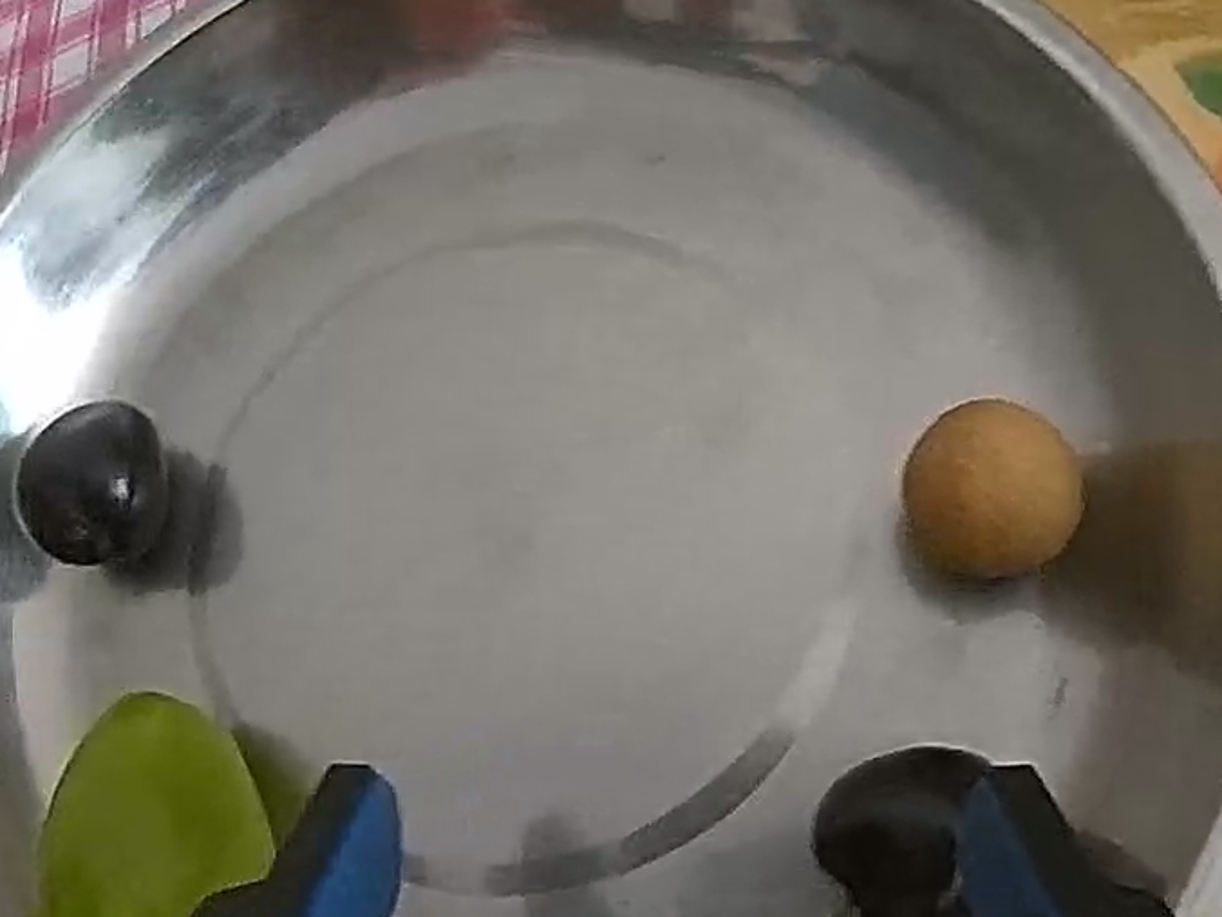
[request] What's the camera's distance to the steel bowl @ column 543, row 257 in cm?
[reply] 19.1
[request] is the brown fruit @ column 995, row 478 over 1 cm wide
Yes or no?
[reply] Yes.
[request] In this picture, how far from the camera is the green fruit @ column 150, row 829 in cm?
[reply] 13.4
